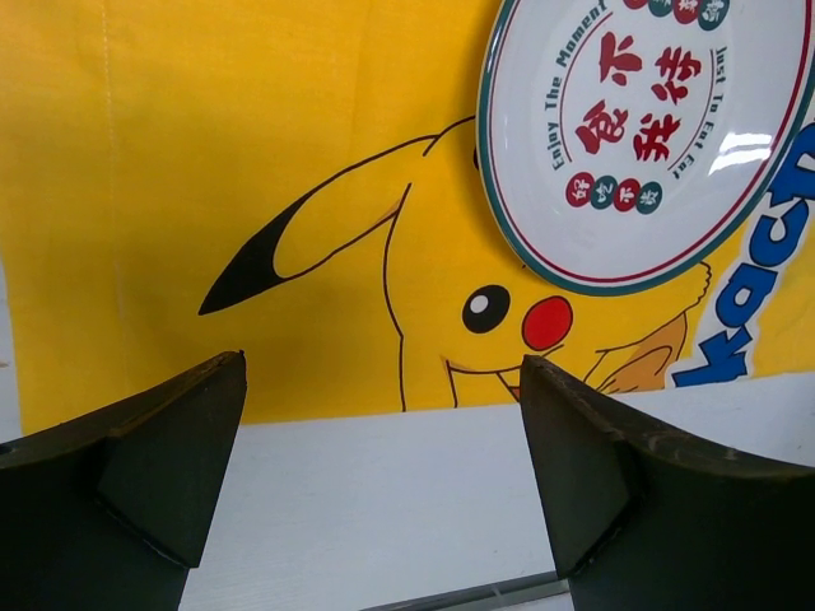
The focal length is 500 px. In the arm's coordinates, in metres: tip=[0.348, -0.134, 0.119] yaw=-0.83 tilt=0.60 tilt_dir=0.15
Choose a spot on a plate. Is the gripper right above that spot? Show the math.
Plate: at (641, 120)
Going straight down, the gripper lands at: (310, 267)
Error right in the image: about 0.176 m
Error up in the image: about 0.065 m
Image right, in the arm's axes = (cos(yaw), sin(yaw)) = (cos(-0.83), sin(-0.83)) = (0.675, -0.738)
Image up, in the arm's axes = (-sin(yaw), cos(yaw)) = (0.738, 0.675)
Move = error right * image right + error up * image up = 0.176 * (0.675, -0.738) + 0.065 * (0.738, 0.675) = (0.167, -0.086) m
Goal = tip + move = (0.348, -0.134) + (0.167, -0.086) = (0.515, -0.220) m
Distance to move = sqrt(0.167^2 + (-0.086)^2) = 0.188 m
Lined up (within 0.02 m)? 0.188 >= 0.02, so no
